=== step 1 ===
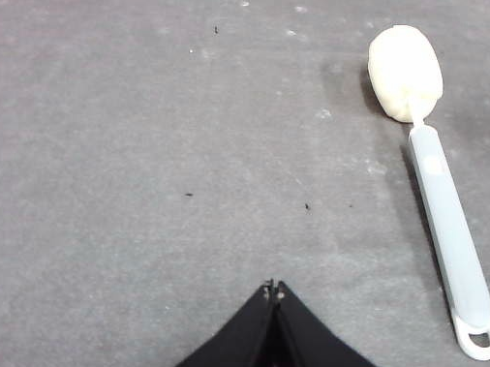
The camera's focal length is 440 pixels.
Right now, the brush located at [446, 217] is 150 mm from the gripper tips.
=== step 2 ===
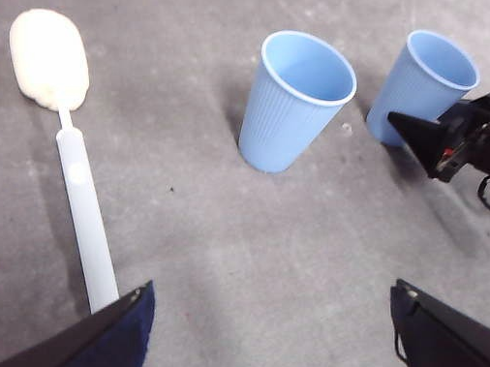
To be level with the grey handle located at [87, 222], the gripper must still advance 167 mm.
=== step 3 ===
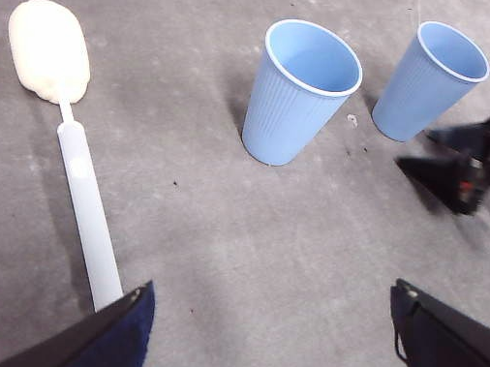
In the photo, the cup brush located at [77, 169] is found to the left of the gripper.
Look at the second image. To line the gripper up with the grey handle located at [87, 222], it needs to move 128 mm to the left.
